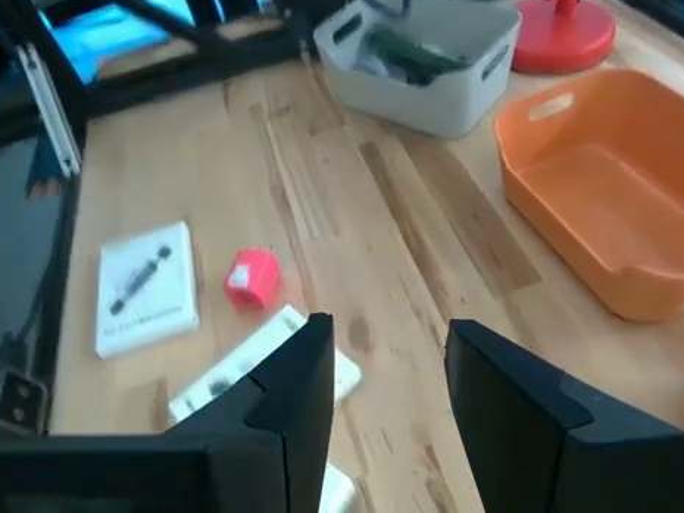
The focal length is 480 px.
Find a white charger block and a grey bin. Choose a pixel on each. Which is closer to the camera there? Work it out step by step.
White charger block: at (244, 352), depth ≈ 36.3 cm
Grey bin: at (467, 27), depth ≈ 53.8 cm
Compare the depths: 36.3 < 53.8
Closer to the camera: white charger block
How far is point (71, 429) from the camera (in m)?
0.359
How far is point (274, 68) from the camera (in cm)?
65.6
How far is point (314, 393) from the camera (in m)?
0.077
